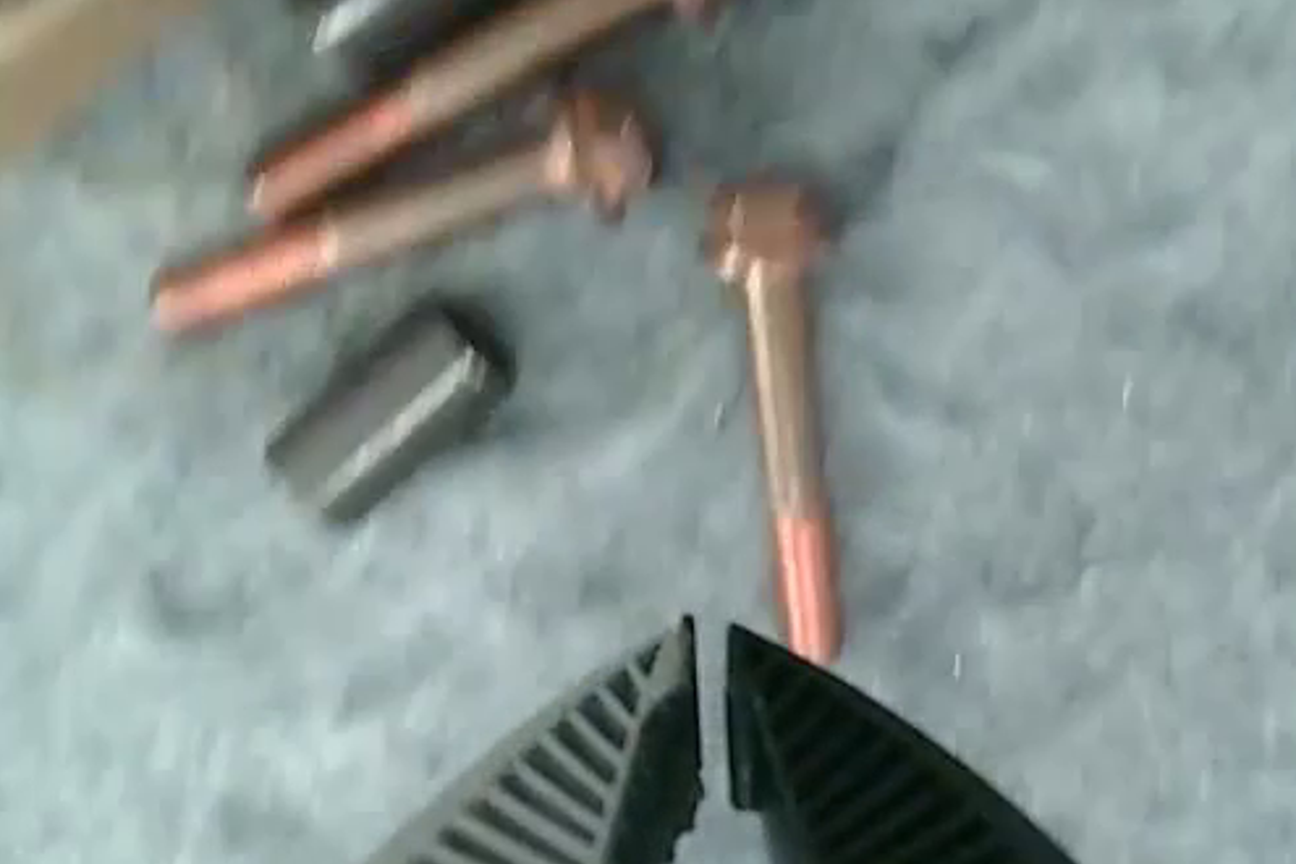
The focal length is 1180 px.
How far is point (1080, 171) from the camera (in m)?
0.162
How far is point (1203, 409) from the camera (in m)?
0.174
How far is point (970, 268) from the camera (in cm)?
16.7
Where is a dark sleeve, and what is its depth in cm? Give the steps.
Pixel: (383, 414)
Opposite edges: (292, 493), (493, 329)
Size in pixels = √((493 − 292)² + (493 − 329)²) = 259 px
True size ≈ 4.0 cm
Depth = focal length × true size ÷ size in pixels = 1180 × 4.0 ÷ 259 = 18.2 cm
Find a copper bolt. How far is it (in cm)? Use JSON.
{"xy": [776, 388], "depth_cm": 17.1}
